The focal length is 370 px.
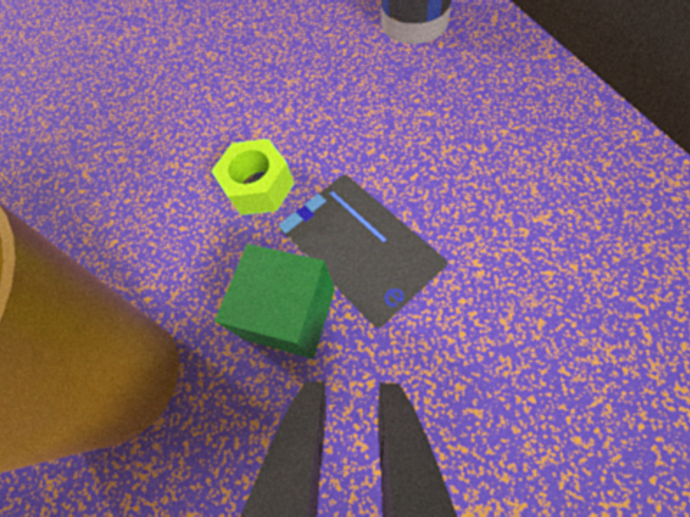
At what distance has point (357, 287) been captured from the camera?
20.1 cm

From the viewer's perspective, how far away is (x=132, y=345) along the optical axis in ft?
0.49

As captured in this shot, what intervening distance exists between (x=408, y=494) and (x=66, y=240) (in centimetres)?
24.7

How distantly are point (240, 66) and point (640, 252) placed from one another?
11.40 inches

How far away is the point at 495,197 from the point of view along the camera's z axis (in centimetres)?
21.6

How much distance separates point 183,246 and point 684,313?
267mm

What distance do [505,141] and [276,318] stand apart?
0.18 metres

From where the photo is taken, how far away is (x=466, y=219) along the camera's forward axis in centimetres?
21.2

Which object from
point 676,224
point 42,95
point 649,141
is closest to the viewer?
point 676,224

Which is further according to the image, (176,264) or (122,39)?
(122,39)

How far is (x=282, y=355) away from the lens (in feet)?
0.63

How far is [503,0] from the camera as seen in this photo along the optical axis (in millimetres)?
288

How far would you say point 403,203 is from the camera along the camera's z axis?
0.726 ft

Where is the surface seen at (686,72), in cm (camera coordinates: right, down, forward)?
(43.9, -23.9, 47.4)

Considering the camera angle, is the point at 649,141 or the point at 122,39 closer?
the point at 649,141

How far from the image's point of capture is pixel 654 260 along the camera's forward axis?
0.19 m

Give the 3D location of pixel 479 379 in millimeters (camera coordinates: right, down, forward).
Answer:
(64, 58, 176)
